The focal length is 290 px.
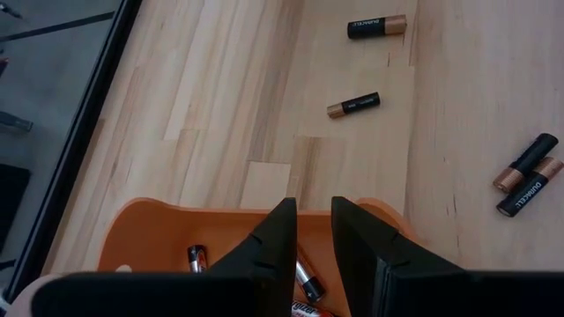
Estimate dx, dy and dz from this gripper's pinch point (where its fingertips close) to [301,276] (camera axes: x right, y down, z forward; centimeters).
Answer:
(0.2, 6.3, 9.2)

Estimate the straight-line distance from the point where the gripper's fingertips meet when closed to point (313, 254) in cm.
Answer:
11.7

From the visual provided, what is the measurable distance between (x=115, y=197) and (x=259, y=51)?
0.23 meters

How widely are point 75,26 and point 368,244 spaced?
311.8cm

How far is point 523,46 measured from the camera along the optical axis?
0.20 metres

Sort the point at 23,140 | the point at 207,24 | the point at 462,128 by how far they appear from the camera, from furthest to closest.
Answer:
the point at 23,140
the point at 207,24
the point at 462,128

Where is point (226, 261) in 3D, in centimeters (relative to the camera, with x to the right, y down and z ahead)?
(-1.2, 2.2, 6.1)

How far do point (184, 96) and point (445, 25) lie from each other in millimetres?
267

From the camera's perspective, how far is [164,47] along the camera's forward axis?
37.2 cm

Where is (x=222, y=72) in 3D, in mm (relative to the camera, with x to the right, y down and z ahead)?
(-68, -98, 315)

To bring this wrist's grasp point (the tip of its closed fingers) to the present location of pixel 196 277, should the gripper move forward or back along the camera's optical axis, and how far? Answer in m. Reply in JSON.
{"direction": "back", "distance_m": 0.075}

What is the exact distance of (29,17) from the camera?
279.1 cm

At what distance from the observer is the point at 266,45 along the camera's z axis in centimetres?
30.2

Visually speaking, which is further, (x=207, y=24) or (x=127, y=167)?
(x=207, y=24)

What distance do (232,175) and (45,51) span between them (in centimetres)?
311.0

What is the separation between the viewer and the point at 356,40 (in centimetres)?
26.0

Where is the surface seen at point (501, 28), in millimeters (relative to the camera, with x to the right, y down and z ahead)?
(164, -100, 213)

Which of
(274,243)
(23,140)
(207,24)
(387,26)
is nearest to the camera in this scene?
(274,243)

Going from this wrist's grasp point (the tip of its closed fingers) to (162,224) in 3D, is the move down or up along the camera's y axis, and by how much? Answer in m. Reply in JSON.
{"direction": "down", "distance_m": 0.031}

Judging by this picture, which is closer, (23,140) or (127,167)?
(127,167)

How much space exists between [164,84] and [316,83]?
19.9 cm

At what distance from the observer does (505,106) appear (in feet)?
0.64

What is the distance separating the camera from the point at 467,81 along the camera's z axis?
0.21m

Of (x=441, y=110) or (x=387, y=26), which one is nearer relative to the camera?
(x=441, y=110)

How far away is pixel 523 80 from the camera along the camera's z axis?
0.645 ft

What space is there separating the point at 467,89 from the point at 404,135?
56 mm

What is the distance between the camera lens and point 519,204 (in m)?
0.17
